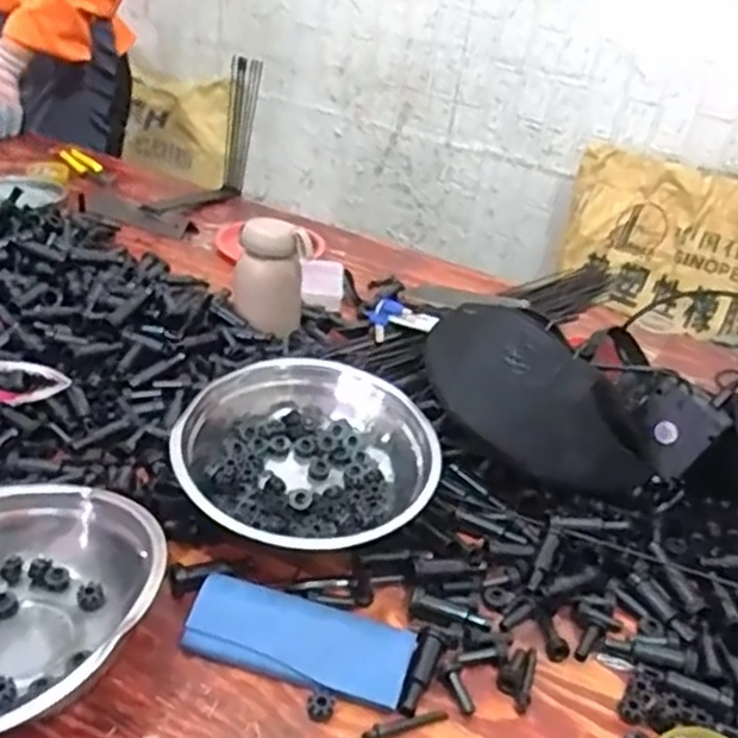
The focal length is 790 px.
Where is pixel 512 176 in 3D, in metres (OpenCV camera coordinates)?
(0.366, -0.490, 2.010)

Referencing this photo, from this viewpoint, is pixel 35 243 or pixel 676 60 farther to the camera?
pixel 676 60

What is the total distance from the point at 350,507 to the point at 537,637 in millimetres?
185

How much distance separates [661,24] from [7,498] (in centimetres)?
165.6

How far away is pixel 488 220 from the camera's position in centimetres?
208.3

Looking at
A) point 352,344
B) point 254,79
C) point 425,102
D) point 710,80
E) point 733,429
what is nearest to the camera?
point 733,429

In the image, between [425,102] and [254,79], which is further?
[425,102]

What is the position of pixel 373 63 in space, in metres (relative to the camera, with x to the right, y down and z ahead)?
(0.011, -0.799, 2.061)

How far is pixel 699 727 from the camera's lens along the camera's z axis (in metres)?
0.565

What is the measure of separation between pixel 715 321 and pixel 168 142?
5.247 feet

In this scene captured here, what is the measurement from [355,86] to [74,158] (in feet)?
2.929

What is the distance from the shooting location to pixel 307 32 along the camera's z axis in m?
2.134

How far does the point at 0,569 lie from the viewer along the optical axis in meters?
0.603

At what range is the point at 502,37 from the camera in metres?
1.850

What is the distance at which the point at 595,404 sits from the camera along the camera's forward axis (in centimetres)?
72.4

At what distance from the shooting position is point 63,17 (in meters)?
1.530

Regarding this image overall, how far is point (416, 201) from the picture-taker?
7.093 ft

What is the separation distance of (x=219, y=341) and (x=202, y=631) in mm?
394

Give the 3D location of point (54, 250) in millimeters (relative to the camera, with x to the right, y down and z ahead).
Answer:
(-400, -150, 1001)

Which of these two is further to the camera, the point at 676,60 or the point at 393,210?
the point at 393,210

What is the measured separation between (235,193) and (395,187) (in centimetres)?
83.1

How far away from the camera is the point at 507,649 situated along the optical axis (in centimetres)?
60.1

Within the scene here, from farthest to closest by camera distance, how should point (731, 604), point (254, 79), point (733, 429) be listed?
point (254, 79), point (733, 429), point (731, 604)
